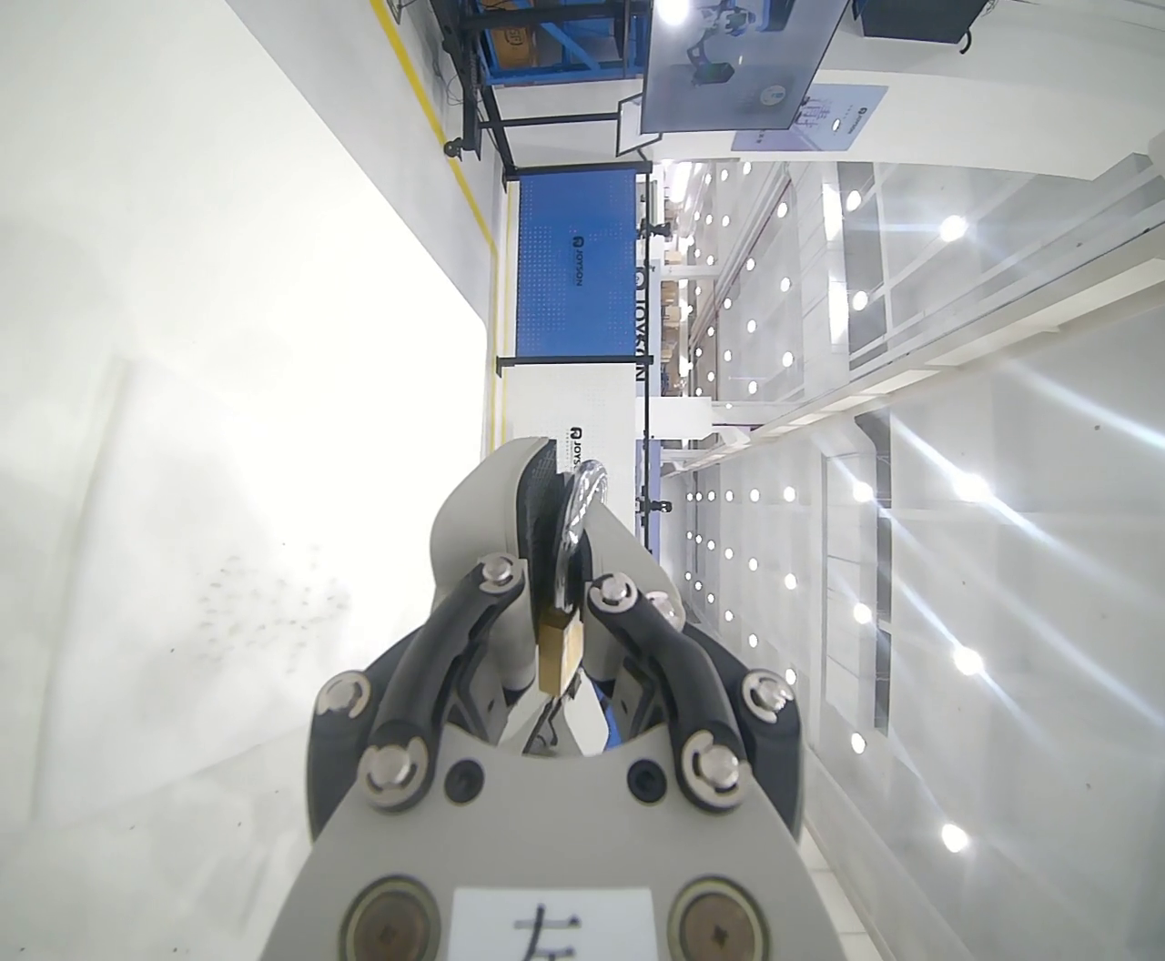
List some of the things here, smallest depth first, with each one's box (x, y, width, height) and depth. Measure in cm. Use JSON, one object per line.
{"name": "large display screen", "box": [641, 0, 207, 133], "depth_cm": 183.0}
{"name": "blue metal rack", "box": [471, 0, 179, 86], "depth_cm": 216.1}
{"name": "blue partition panel", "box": [516, 169, 121, 188], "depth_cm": 320.6}
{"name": "white partition panel", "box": [504, 364, 139, 166], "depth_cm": 322.7}

